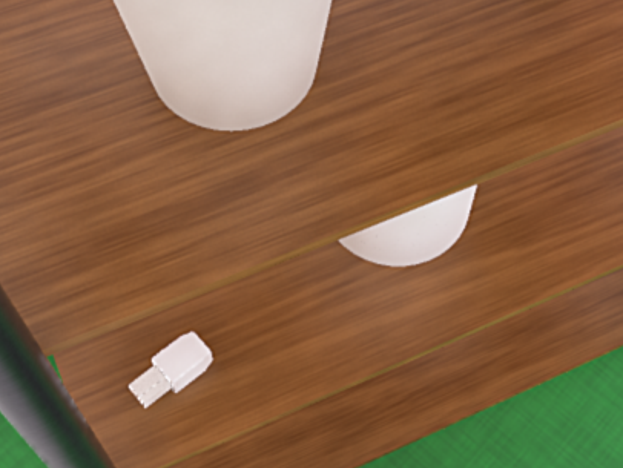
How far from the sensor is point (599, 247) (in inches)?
20.50

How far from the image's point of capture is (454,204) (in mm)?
476

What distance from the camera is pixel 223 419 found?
479 millimetres

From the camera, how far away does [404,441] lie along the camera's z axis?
637 millimetres

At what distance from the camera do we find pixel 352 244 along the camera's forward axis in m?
0.513

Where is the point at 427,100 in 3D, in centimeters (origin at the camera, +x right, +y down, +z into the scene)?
(4.2, -4.8, 36.9)

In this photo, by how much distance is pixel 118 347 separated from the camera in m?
0.496

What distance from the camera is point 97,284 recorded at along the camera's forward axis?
335 millimetres

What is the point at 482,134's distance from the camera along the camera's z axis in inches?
14.25

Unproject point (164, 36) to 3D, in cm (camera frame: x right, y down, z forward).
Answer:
(-4.4, -6.0, 31.0)

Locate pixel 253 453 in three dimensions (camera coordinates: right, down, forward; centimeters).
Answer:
(-3.5, 13.5, 63.4)

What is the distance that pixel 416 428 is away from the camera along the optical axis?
641mm
